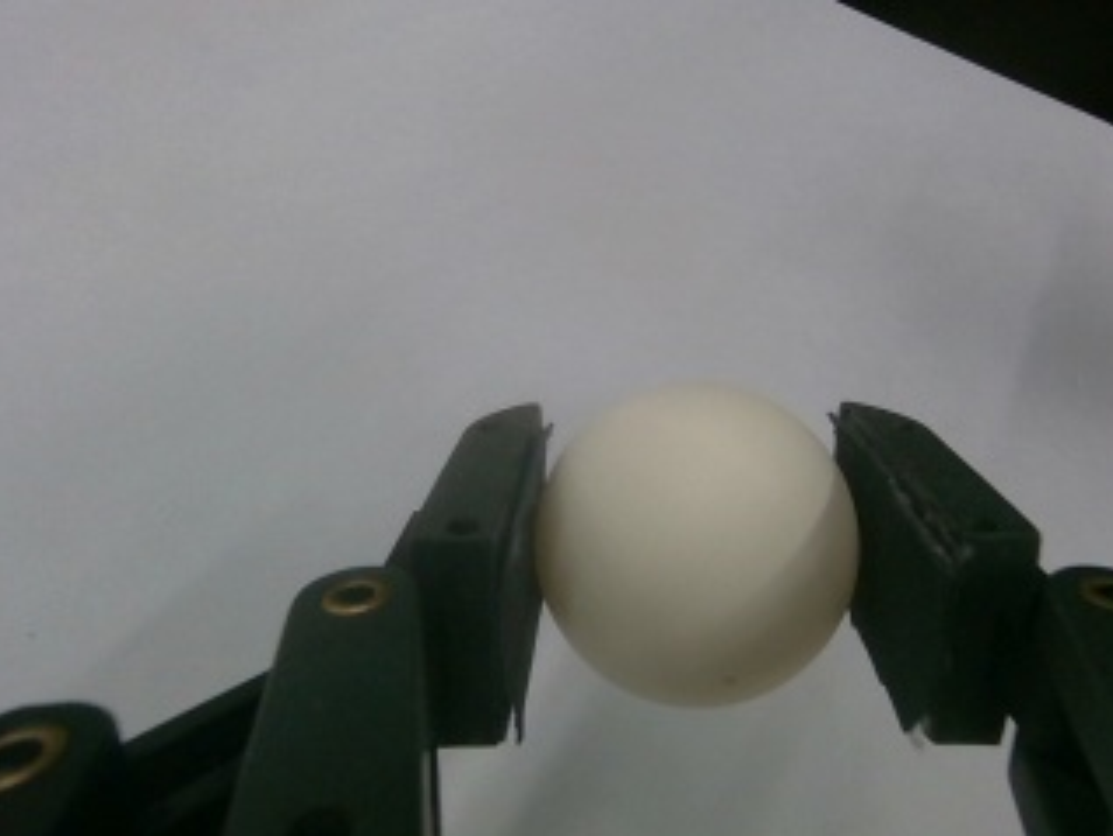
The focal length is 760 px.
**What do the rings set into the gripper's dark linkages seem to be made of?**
Brass or a similar gold-coloured metal

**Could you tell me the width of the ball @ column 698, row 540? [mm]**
33

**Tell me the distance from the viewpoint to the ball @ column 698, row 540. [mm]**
70

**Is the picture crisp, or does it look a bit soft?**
It looks a bit soft and grainy, with fairly dim lighting.

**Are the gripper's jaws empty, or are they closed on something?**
They are closed on a round, off-white object.

